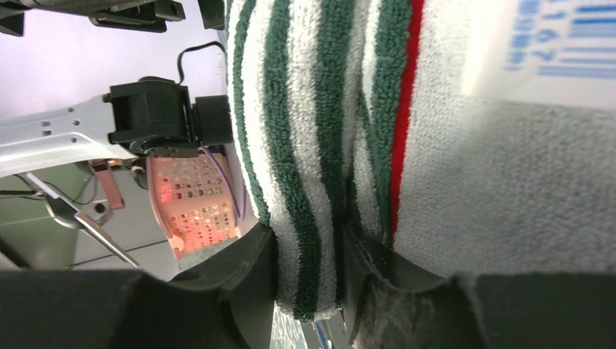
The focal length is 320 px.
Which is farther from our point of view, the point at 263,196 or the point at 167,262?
the point at 167,262

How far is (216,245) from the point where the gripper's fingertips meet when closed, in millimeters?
835

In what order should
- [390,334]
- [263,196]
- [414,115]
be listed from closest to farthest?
[390,334] < [414,115] < [263,196]

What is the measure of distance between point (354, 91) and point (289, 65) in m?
0.022

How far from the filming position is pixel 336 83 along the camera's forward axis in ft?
0.319

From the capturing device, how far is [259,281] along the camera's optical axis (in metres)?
0.099

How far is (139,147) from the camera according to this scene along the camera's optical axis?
35.3cm

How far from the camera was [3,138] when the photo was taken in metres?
0.321

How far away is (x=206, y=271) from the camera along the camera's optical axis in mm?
76

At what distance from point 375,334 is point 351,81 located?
72 mm

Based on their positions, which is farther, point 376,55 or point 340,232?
point 340,232

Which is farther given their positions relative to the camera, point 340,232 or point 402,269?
point 340,232

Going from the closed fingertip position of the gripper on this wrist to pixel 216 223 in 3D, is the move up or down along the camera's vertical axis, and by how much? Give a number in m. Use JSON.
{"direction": "down", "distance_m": 0.099}

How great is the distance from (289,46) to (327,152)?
0.115 ft

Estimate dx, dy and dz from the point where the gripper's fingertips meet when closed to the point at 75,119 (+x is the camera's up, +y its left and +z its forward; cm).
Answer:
(8.0, 24.9, 18.2)

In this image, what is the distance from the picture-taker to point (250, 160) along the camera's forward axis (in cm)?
11.3

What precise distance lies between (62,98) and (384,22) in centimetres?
72.4

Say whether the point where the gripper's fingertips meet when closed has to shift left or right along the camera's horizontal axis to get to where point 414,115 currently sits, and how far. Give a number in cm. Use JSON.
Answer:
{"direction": "right", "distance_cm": 2.9}

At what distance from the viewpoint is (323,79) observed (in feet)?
0.315

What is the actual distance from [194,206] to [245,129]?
0.680 metres

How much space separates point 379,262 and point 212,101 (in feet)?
1.144

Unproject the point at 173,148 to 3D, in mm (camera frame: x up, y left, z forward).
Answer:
(34, 158, 361)

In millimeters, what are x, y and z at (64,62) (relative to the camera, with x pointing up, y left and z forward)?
(209, 444, 560)

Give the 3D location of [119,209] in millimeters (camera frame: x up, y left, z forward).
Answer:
(-92, 575, 939)

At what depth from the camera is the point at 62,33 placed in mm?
529

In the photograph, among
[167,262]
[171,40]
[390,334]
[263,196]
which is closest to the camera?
[390,334]

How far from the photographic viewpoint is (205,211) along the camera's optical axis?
2.488 ft
